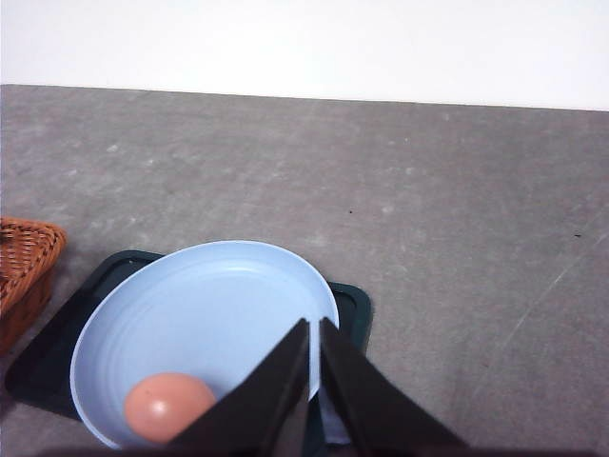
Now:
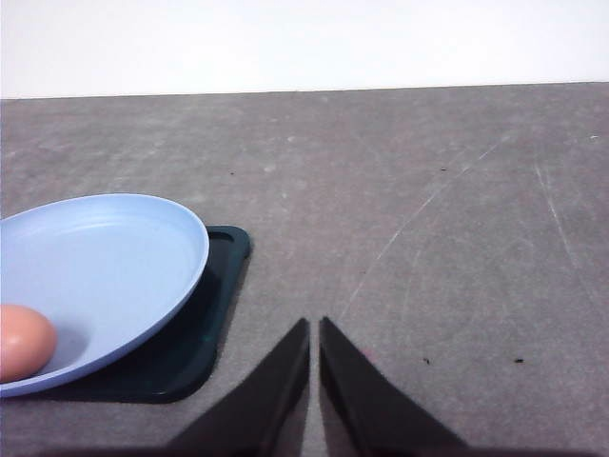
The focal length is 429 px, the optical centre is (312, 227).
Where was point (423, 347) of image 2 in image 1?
out of view
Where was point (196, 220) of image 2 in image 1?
[324, 284]
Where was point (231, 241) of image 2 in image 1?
[354, 305]
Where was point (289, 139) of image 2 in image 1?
[408, 171]
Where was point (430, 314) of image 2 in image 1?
[554, 432]
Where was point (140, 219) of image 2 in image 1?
[271, 269]
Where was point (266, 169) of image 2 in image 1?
[385, 211]
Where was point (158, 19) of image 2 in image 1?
[285, 24]
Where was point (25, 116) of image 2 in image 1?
[157, 114]
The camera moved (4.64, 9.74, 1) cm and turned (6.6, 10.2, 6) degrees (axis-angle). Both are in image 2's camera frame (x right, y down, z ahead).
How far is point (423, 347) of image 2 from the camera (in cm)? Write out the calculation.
In image 1: out of view, so can't triangulate
Estimated depth ≈ 26.5 cm
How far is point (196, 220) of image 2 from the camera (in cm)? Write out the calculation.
In image 1: (324, 284)
Lens distortion: small
Corrected for the turn = (324, 284) rotated by (-6.6, -10.2, -6) degrees = (255, 339)
Parallax in y = 339 - 220 = 119 px
Pixels from centre = 339 - 227 = 112 px
Depth = (focal length · move down - pixels from centre · move ahead) / parallax = (429 · 9.74 - 112 · 1) / 119 = (4178.46 - 112) / 119 = 4066.46 / 119 = 34.2 cm
